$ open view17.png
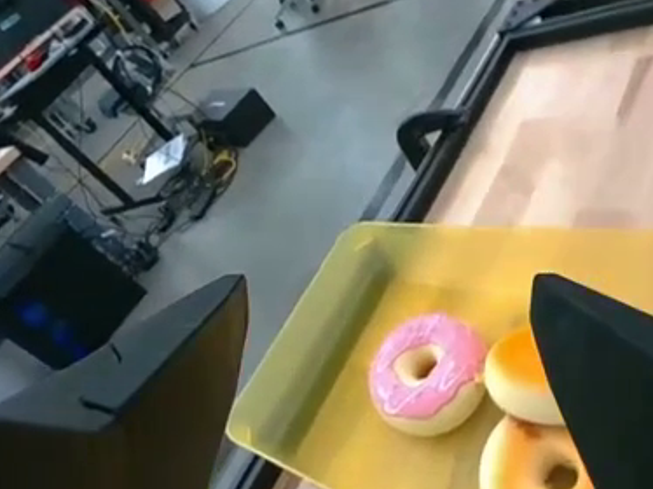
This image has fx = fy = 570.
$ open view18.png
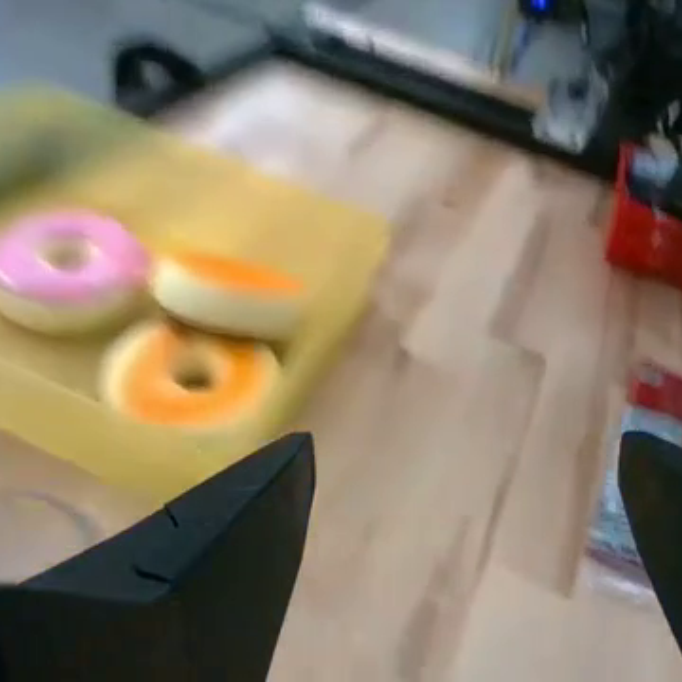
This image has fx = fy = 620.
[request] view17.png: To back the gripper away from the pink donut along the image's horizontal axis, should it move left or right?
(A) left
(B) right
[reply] A
